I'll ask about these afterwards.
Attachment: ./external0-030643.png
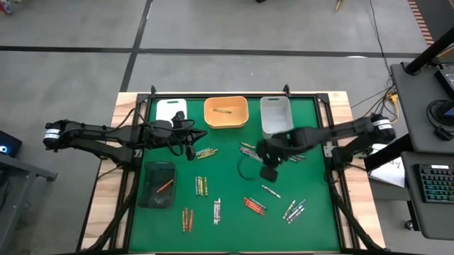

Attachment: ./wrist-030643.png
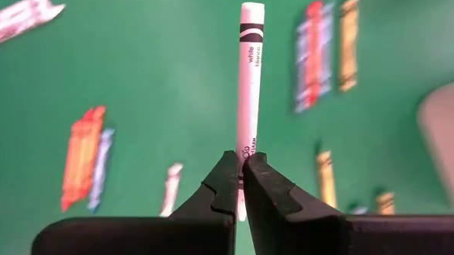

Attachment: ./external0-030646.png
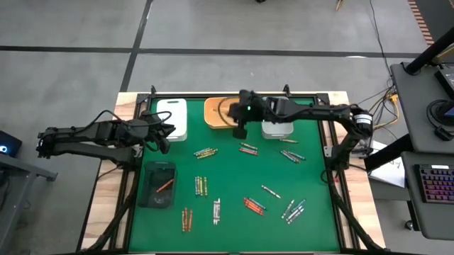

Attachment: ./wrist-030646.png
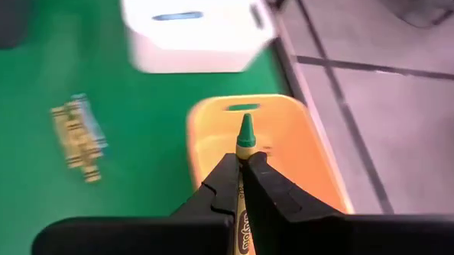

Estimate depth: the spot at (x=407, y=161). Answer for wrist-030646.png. 1684 mm
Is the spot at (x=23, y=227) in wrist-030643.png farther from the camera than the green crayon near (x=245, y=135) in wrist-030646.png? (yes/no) yes
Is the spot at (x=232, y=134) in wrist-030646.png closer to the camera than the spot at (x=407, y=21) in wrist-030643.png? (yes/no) no
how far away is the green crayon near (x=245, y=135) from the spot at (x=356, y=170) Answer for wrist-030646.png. 1622 mm
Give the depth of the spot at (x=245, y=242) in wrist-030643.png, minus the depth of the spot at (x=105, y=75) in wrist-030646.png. -82 mm
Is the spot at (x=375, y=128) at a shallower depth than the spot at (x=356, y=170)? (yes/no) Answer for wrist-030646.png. no
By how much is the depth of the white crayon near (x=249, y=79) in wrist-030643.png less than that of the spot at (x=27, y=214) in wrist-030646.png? 136 mm
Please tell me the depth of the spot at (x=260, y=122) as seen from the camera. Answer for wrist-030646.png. 333 mm
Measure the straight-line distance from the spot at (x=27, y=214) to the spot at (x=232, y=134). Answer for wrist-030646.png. 237 mm
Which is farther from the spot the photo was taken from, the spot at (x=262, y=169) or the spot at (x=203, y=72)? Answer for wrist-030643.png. the spot at (x=203, y=72)
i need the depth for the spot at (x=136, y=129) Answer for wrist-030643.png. 244 mm
